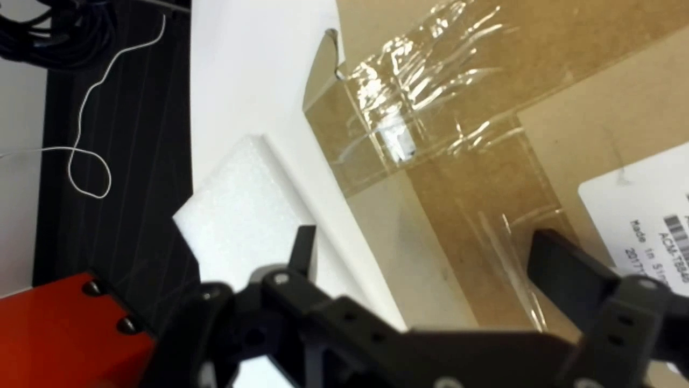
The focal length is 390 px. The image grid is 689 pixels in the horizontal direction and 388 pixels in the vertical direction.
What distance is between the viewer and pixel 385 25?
0.591 feet

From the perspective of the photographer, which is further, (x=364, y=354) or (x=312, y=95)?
(x=312, y=95)

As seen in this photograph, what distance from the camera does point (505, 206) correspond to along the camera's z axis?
0.544ft

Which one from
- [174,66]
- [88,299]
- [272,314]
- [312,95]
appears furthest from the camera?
[88,299]

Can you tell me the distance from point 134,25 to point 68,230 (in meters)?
1.150

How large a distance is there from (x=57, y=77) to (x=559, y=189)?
214.3cm

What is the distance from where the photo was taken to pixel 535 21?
0.148 m

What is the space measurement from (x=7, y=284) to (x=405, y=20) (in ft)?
8.588

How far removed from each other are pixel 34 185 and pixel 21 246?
13.56 inches

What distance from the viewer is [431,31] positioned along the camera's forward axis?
170mm

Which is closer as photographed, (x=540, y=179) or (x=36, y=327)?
(x=540, y=179)

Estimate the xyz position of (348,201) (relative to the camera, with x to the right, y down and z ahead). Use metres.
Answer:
(0.000, 0.004, 0.217)

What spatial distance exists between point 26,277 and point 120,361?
0.907 m

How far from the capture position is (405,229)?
7.77 inches

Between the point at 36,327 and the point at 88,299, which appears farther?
the point at 88,299

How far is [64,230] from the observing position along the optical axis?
79.74 inches

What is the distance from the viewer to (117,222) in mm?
1778

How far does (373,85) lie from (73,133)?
6.836ft

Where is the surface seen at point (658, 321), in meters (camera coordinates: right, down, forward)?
(0.073, 0.030, 0.093)

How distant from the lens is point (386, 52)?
182 mm

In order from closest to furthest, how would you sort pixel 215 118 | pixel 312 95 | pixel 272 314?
pixel 272 314
pixel 312 95
pixel 215 118

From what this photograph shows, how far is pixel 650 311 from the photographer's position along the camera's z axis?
0.098 metres

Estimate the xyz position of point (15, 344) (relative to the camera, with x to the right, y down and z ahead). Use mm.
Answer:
(-1327, 596, 1579)
